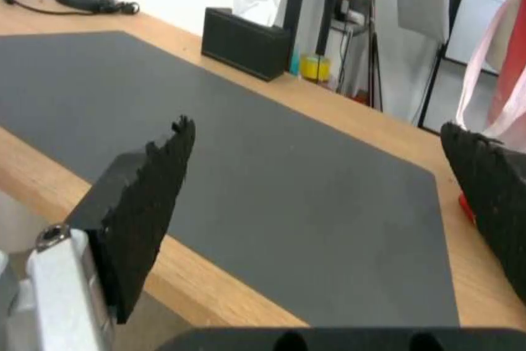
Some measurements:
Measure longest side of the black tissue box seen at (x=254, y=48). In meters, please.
0.239 m.
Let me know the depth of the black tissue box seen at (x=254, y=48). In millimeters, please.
771 mm.
